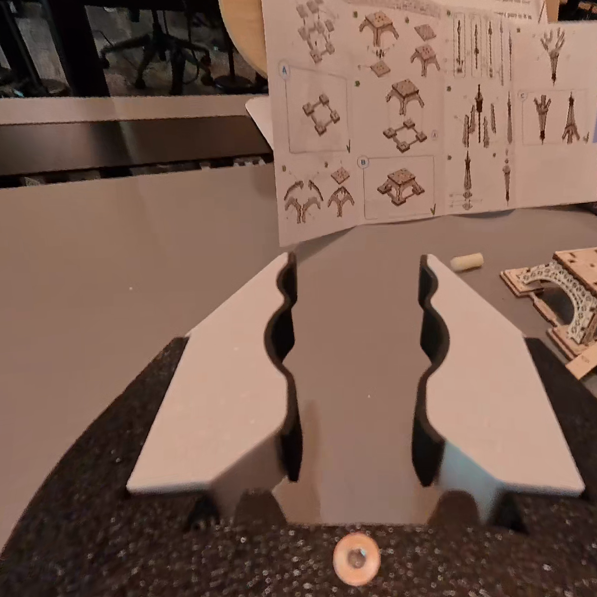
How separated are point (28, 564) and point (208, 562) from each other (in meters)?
0.03

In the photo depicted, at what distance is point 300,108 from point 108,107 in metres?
0.29

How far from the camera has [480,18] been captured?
0.29 m

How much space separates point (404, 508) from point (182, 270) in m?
0.20

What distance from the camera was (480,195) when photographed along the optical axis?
325mm

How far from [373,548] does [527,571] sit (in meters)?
0.02

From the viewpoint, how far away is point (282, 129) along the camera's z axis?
0.769 feet

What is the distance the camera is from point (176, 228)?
300mm

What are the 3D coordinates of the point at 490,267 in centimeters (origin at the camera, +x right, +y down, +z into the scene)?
(15.4, -2.6, 28.1)

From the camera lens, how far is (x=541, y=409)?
6.9cm

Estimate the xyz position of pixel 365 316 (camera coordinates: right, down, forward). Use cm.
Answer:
(4.5, 1.1, 24.3)

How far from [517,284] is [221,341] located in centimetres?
24.5

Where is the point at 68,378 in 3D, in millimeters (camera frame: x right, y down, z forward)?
(-111, 39, 210)

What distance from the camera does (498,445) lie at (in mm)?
64

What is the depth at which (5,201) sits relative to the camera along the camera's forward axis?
0.31 m

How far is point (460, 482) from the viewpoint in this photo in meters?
0.07

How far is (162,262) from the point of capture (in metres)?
0.27
